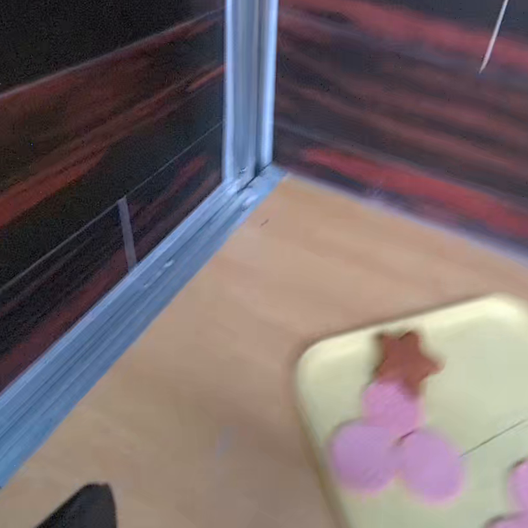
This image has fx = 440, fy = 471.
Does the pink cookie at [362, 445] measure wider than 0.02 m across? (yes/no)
yes
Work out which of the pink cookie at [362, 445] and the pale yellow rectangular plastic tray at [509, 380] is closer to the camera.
the pink cookie
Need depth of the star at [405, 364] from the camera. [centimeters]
34 cm
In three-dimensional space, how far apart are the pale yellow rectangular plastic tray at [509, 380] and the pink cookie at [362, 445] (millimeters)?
137 mm
